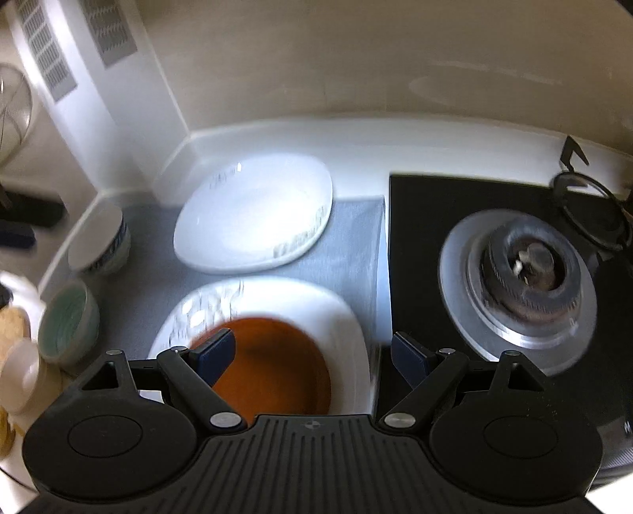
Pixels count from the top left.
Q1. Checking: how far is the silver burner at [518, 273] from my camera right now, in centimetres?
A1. Approx. 22.8 cm.

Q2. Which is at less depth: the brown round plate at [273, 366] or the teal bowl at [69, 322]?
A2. The brown round plate.

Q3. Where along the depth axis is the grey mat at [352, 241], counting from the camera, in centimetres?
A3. Approx. 31.9 cm.

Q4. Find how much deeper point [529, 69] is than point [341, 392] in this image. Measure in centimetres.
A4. Approx. 5.0 cm.

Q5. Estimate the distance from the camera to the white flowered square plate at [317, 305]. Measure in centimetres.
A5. Approx. 26.0 cm.

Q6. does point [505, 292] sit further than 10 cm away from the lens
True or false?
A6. True.

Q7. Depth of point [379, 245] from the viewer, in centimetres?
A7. Approx. 30.4 cm.

